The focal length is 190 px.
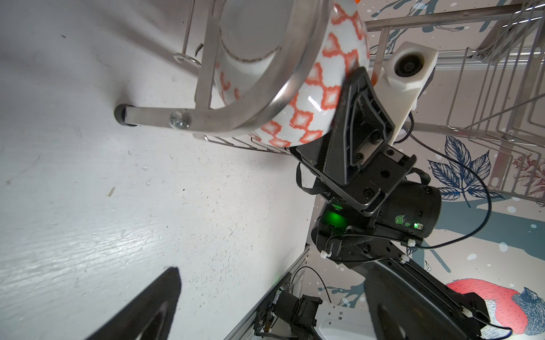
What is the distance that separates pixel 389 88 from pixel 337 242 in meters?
0.184

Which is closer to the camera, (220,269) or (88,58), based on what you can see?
(88,58)

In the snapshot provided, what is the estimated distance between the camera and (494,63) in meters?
0.548

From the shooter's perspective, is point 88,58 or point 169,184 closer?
point 88,58

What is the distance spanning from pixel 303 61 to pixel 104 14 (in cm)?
15.0

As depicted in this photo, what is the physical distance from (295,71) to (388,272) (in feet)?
0.972

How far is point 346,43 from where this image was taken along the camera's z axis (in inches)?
4.03

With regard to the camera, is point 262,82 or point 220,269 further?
point 220,269

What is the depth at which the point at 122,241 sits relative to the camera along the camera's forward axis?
0.560ft

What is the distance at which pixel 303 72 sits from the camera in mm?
77

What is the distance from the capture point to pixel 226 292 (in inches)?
13.18

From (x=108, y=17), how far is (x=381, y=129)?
213 millimetres

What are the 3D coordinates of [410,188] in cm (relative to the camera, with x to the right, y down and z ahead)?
(15.5, 2.4, 21.4)

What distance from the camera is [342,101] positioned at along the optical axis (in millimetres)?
115

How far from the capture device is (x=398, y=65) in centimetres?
18.0

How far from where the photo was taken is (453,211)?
0.605 m

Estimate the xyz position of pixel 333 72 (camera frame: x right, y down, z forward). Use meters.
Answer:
(0.033, -0.048, 0.104)

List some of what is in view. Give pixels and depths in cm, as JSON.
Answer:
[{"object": "red patterned bowl", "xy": [309, 111], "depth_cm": 11.3}]
